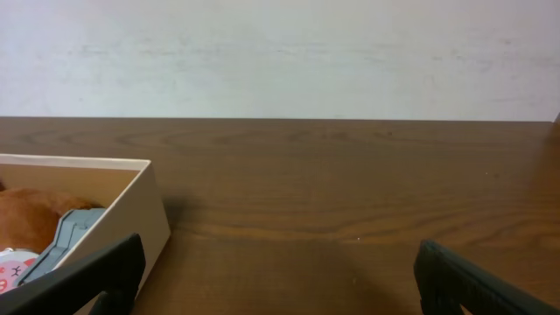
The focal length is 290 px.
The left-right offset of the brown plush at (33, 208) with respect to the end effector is 21.1 centimetres to the left.
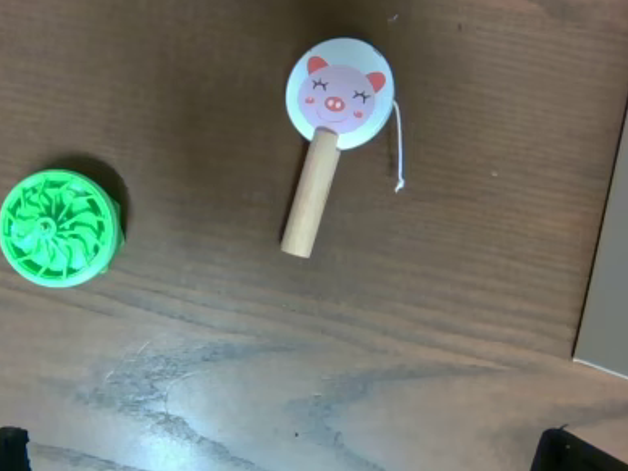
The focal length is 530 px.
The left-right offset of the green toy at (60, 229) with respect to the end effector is 9.2 centimetres to the left.
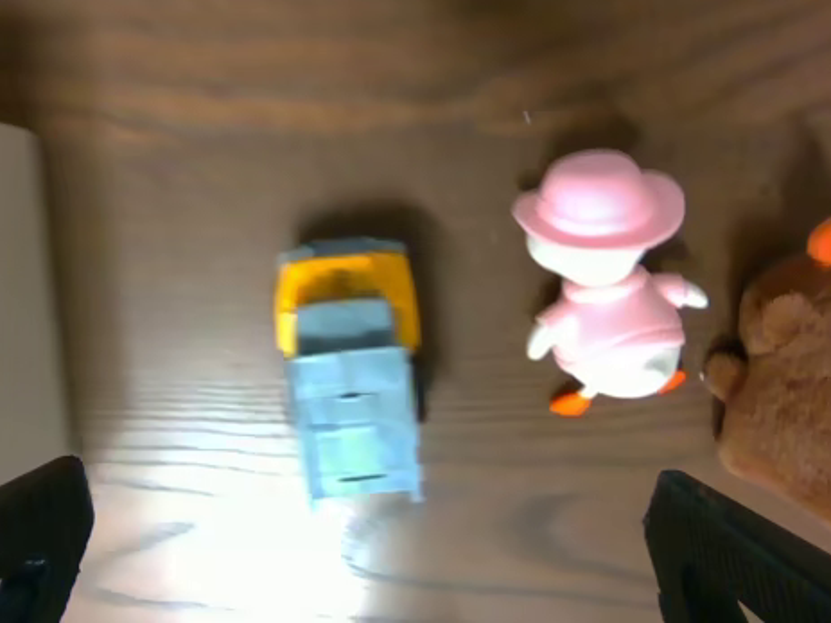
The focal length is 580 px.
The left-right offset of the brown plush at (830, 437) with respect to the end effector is 18.1 centimetres to the right.
